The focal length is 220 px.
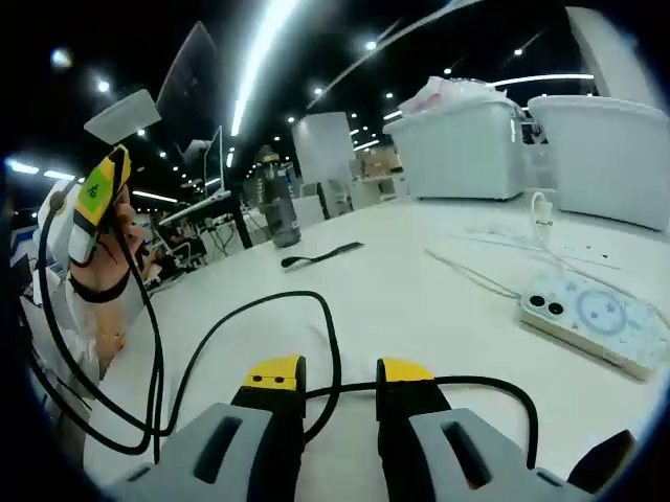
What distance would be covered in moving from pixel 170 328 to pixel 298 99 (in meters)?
4.905

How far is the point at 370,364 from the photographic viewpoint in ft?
0.456

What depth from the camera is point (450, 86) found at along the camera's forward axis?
414mm

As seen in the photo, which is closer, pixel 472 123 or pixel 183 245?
pixel 472 123

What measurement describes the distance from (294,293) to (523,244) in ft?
1.043

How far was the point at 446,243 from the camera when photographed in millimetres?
309

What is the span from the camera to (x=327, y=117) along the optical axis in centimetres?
456.1

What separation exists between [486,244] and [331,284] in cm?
22.4

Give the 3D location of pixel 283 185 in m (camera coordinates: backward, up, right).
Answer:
(-0.475, 0.151, -0.145)

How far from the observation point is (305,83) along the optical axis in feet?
10.452

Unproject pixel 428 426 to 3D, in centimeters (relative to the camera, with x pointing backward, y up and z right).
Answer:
(-4.6, -5.1, 2.4)

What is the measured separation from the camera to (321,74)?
300.7cm

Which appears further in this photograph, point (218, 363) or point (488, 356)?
point (218, 363)

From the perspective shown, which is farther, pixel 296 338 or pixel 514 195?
pixel 514 195

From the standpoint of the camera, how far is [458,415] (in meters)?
0.047

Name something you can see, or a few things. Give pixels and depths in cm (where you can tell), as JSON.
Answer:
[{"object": "thin white cable", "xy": [471, 274]}, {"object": "dark bottle", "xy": [281, 210], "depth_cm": 48.2}, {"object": "table", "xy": [420, 303], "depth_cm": 19.2}, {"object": "black Velcro strap", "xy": [345, 248], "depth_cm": 39.2}, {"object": "patterned phone", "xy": [590, 317]}]

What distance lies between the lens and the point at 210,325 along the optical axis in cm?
22.8

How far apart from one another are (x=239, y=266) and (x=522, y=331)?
1.650 ft
